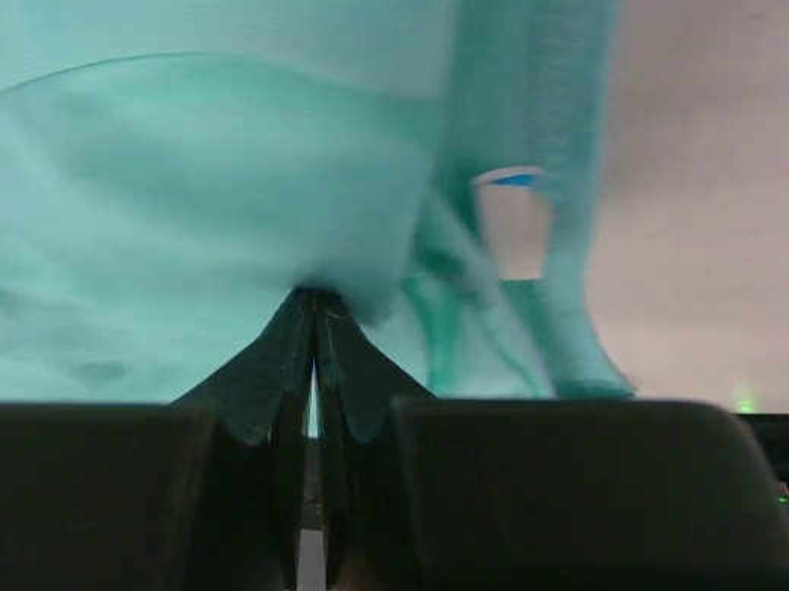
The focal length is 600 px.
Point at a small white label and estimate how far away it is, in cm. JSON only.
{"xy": [513, 207], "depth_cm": 14.1}
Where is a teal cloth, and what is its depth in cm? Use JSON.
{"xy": [154, 99], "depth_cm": 13.3}
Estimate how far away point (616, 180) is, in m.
0.133
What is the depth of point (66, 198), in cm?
15.8
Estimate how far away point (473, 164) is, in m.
0.133
